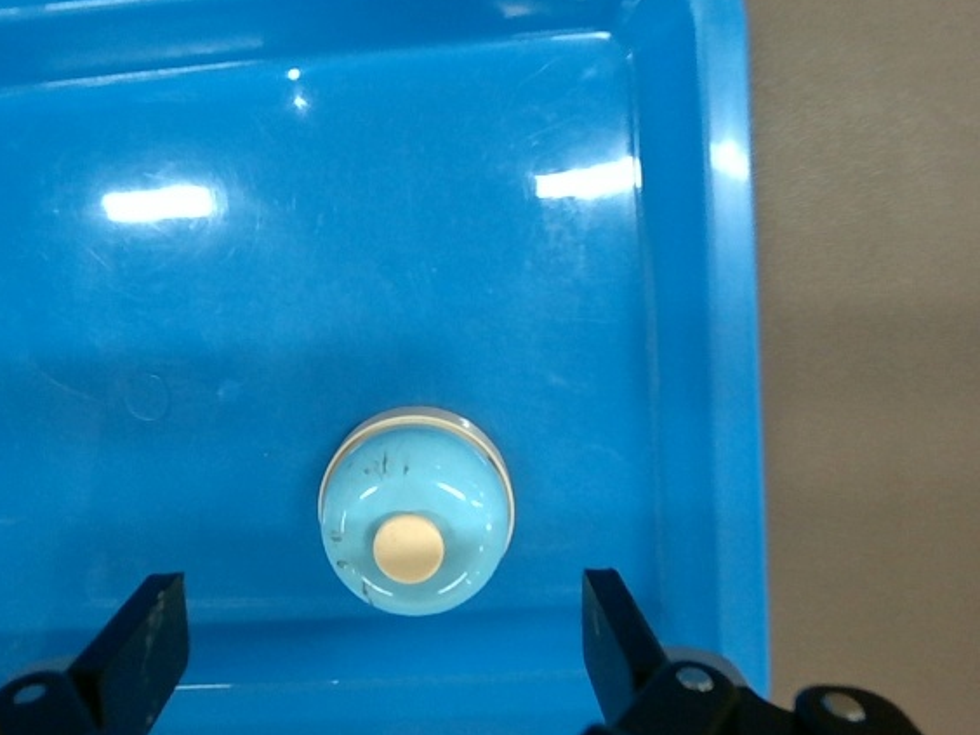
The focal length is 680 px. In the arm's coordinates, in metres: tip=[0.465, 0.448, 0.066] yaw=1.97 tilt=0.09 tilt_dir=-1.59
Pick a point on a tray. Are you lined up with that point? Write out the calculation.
Tray: at (212, 205)
Spot straight below the gripper: (396, 543)
Error right in the picture ≈ -0.064 m
Error up in the picture ≈ 0.099 m
Picture right, in the arm's axes = (cos(yaw), sin(yaw)) = (cos(1.97), sin(1.97)) = (-0.389, 0.921)
Picture up, in the arm's axes = (-sin(yaw), cos(yaw)) = (-0.921, -0.389)
Move = error right × picture right + error up × picture up = -0.064 × (-0.389, 0.921) + 0.099 × (-0.921, -0.389) = (-0.066, -0.097) m
Goal = tip + move = (0.465, 0.448) + (-0.066, -0.097) = (0.399, 0.351) m
Distance to move = √((-0.066)² + (-0.097)²) = 0.117 m
Lined up (within 0.02 m)? 0.117 ≥ 0.02, so no
